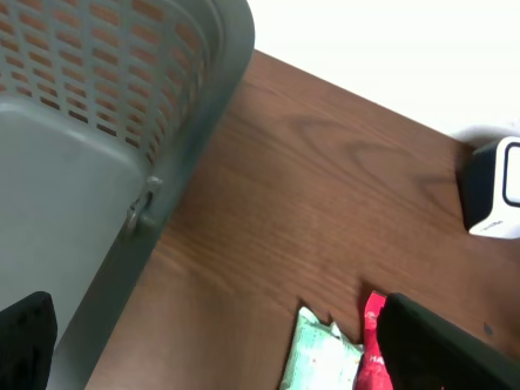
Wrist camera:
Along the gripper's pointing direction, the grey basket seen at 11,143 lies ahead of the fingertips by 0.35 meters.
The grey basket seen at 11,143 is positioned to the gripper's left.
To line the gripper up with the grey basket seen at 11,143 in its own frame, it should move 0.24 meters left and 0.09 meters down.
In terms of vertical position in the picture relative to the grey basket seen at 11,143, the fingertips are further down.
